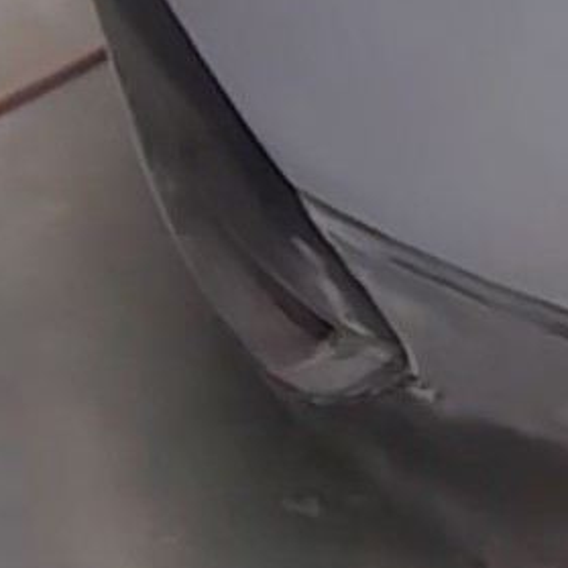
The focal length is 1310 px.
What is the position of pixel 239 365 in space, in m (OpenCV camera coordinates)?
(-0.039, 0.071, 1.144)

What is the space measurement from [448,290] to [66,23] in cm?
112.2

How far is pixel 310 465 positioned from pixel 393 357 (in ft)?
1.98

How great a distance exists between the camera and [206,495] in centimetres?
107.9

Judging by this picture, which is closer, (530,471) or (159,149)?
(530,471)

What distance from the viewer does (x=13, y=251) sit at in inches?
49.76

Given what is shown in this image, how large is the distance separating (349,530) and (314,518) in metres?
0.03

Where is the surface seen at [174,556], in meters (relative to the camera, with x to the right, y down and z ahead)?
(-0.089, 0.219, 1.039)

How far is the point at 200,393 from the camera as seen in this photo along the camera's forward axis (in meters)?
1.14

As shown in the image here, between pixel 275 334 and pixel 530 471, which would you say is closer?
pixel 530 471

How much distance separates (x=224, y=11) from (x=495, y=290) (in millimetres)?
123

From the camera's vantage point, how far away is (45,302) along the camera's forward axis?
122.1cm

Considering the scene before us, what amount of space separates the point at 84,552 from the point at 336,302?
2.049ft

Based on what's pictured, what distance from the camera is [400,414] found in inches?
20.49

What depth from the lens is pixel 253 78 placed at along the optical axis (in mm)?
426

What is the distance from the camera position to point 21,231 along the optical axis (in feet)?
4.21

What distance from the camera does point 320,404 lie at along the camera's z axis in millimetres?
575

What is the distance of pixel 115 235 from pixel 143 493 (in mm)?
293

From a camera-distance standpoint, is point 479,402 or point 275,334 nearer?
point 479,402

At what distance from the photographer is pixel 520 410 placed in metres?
0.47

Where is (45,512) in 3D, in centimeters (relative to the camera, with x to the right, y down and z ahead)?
(-19.7, 18.8, 106.9)
